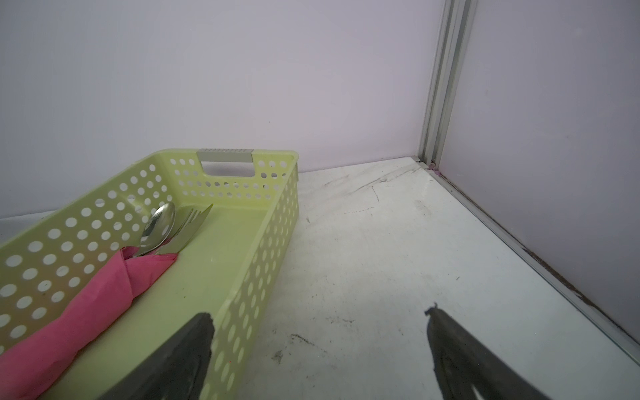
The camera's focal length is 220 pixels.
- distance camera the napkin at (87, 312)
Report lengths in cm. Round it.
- From the lens, the napkin at (87, 312) is about 19 cm away.
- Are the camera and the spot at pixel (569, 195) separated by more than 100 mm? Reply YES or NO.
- YES
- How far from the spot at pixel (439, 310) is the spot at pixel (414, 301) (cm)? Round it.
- The straight-line distance between the spot at pixel (414, 301) and the spot at pixel (439, 310) is 14 cm.
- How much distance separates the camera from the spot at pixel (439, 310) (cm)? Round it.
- Relative to the camera, the spot at pixel (439, 310) sits at a depth of 9 cm.
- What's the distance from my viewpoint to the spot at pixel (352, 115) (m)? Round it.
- In camera coordinates, the spot at pixel (352, 115) has a depth of 0.40 m.
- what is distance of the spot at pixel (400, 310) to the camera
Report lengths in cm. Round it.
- The depth of the spot at pixel (400, 310) is 20 cm.
